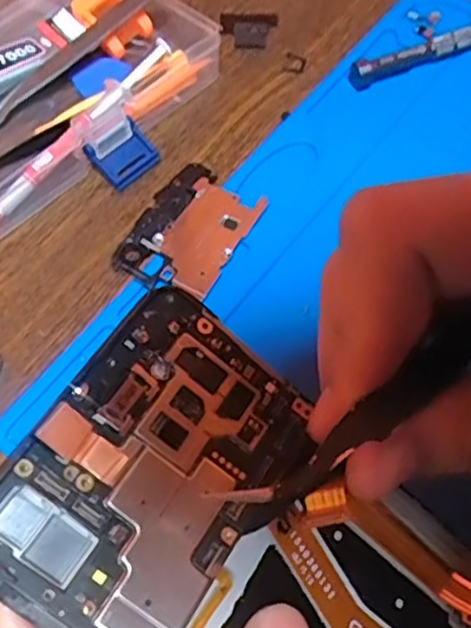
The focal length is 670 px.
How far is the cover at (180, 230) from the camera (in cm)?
28.9
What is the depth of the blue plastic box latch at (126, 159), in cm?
30.3
